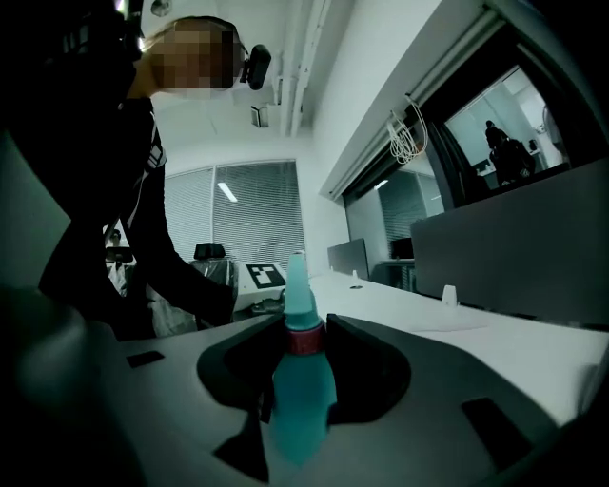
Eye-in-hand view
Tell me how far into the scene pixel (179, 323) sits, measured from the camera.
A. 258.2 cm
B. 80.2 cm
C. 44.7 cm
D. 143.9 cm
B.
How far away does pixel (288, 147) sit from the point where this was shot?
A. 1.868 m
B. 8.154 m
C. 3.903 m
A.
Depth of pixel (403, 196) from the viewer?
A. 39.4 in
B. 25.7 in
A.
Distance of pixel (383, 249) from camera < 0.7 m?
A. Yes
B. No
B.
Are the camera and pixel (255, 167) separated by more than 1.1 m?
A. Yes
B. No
A.
